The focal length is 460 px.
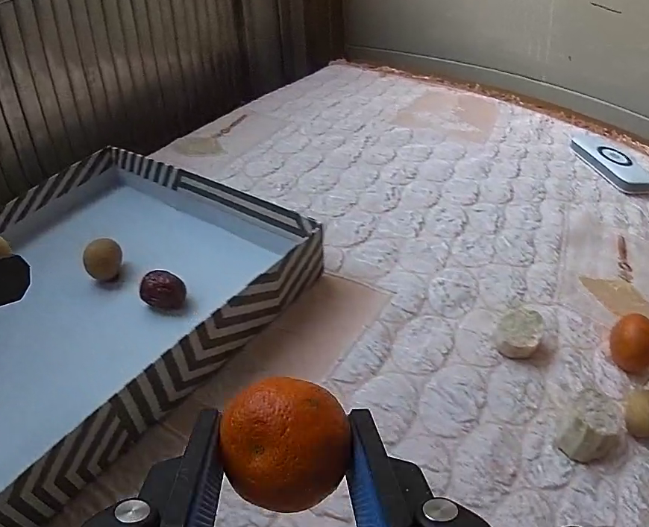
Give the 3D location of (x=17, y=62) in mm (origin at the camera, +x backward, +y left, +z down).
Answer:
(-356, 300, -215)

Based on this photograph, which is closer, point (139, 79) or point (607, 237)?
point (607, 237)

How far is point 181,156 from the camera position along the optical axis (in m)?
0.416

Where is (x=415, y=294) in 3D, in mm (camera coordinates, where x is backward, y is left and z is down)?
(-264, -53, 17)

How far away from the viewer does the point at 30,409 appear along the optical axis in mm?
195

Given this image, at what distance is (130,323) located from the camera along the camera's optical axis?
0.245 meters

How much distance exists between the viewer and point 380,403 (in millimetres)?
207

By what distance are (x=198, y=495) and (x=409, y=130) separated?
1.412ft

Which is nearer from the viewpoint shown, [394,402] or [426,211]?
[394,402]

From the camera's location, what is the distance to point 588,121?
52.5 cm

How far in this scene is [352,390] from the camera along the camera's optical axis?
21.4 cm

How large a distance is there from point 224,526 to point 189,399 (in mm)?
69

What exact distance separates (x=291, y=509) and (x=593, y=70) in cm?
78.9

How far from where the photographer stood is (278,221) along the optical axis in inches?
10.99

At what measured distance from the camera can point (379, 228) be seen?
1.048 ft

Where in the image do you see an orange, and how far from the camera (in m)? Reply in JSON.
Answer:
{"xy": [283, 443], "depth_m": 0.096}

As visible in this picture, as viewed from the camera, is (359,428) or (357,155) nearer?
(359,428)

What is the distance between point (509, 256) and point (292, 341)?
0.162 metres
